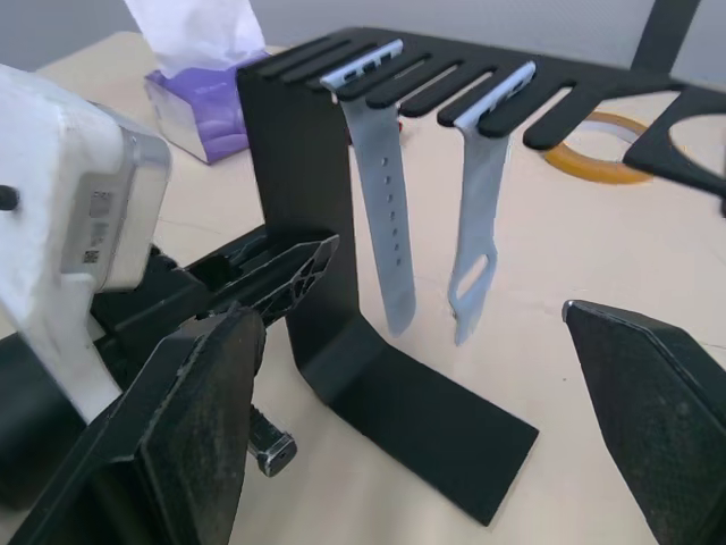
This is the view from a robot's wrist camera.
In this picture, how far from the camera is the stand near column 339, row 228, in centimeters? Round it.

The stand near column 339, row 228 sits about 19cm away.

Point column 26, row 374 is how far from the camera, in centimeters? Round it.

Its depth is about 11cm.

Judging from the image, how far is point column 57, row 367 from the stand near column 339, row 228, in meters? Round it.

0.12m

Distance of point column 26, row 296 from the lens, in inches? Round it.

It's about 3in away.

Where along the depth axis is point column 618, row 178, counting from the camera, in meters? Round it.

Around 0.37m.

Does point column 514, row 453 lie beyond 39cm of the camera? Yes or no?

no

